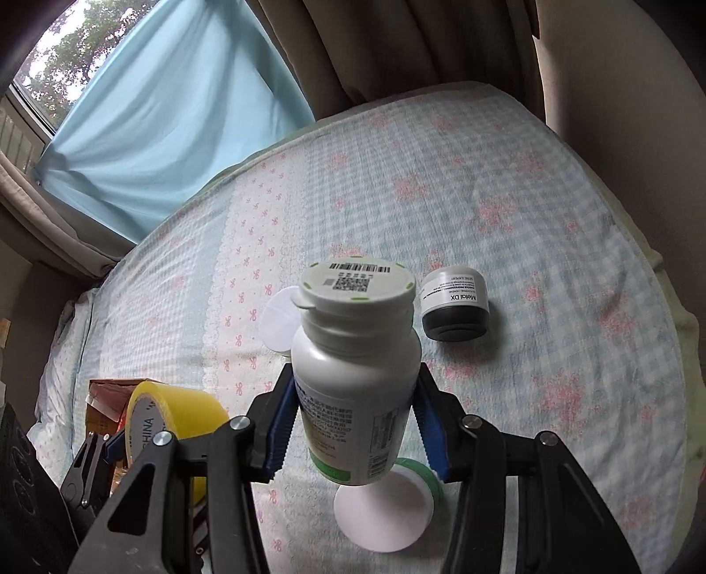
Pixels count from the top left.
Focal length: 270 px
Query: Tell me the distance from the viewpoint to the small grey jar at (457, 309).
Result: 0.179 m
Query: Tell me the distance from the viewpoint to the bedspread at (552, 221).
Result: 0.211 m
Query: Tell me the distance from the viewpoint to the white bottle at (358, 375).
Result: 0.084 m
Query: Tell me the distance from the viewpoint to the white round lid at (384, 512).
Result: 0.134 m
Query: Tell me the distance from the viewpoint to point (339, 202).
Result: 0.343 m
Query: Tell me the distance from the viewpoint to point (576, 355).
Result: 0.159 m
